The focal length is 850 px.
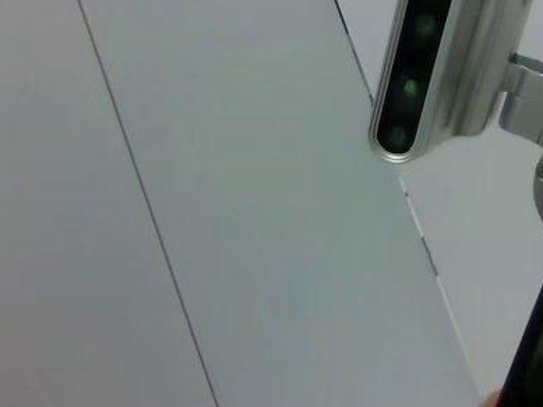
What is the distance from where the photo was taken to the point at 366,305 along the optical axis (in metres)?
0.823

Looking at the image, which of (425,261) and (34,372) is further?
(425,261)

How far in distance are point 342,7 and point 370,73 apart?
0.078m

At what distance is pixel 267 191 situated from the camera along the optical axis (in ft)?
2.412

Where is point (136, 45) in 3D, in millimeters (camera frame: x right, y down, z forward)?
(-103, -121, 637)

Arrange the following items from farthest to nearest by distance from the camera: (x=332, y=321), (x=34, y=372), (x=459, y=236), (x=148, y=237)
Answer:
(x=459, y=236) > (x=332, y=321) > (x=148, y=237) > (x=34, y=372)

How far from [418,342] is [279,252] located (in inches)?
9.21

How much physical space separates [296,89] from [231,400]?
32.1cm

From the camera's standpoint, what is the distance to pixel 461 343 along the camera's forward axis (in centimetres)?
95.5

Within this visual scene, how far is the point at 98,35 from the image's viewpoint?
607mm

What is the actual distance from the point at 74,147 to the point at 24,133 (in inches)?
1.62

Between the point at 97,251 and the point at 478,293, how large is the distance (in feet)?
1.656

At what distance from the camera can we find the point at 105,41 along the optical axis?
0.611 m

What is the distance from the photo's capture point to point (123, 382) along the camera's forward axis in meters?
0.549

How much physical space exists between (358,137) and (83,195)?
0.407 m

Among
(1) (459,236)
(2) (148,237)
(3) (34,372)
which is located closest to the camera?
(3) (34,372)

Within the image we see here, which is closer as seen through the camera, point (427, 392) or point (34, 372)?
point (34, 372)

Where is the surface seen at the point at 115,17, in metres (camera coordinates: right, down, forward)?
(-0.117, -0.140, 0.626)

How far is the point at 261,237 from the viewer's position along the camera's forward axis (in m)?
0.711

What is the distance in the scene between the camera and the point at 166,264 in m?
0.609

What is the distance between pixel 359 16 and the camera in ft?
3.011

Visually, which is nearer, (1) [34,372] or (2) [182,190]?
(1) [34,372]

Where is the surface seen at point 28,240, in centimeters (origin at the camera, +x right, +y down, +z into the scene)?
(-14.9, 2.3, 51.3)
